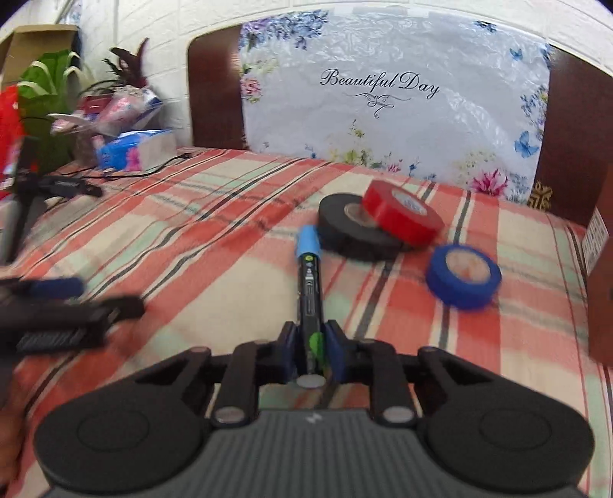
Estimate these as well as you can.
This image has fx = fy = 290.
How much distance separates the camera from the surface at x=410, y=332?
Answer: ~0.155 m
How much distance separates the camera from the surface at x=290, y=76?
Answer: ~0.363 m
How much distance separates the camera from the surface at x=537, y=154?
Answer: ~0.264 m
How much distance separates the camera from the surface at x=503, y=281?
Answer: ~0.187 m
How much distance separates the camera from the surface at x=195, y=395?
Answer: ~0.069 m
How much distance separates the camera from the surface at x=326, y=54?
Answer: ~0.322 m
